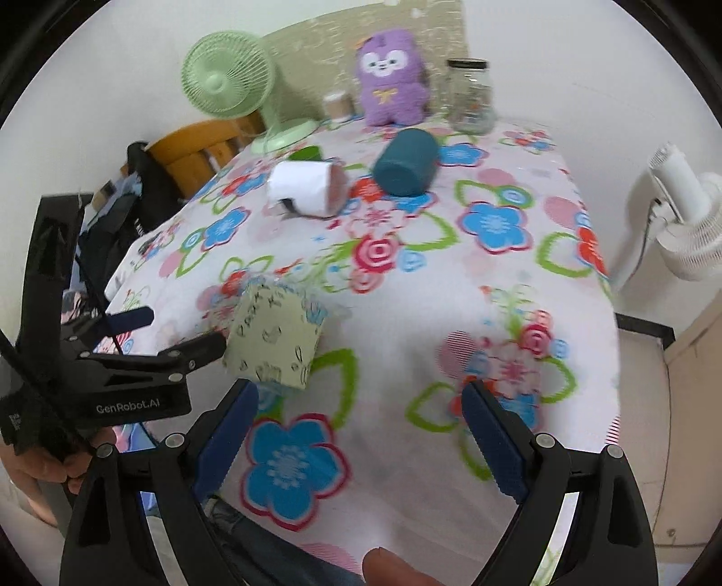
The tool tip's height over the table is 6.7 cm.
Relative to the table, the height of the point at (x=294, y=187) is 5.3 cm.
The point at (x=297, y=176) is 6.2 cm above the table.
